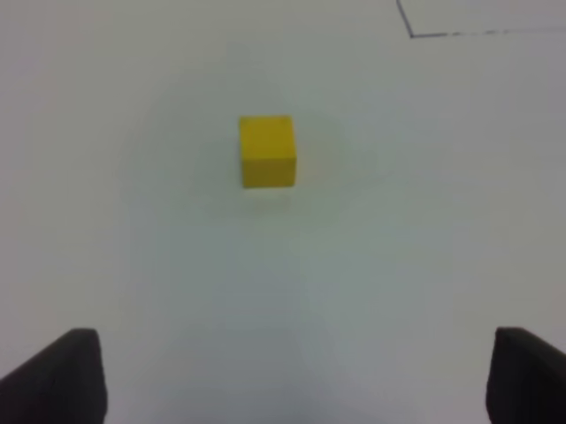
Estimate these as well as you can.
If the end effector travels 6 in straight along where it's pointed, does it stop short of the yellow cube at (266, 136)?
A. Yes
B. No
A
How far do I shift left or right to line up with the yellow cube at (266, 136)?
left: 0.7 in
